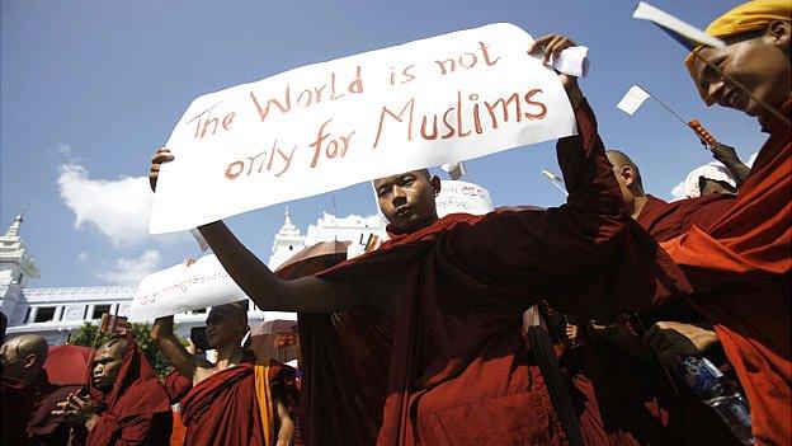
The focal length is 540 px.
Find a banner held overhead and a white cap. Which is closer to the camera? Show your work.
Banner held overhead: at (359, 122), depth ≈ 119.4 cm
White cap: at (710, 174), depth ≈ 227.4 cm
Depths: 119.4 < 227.4
Closer to the camera: banner held overhead
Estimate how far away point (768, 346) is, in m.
0.967
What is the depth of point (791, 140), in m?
0.944
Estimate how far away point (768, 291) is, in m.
0.990
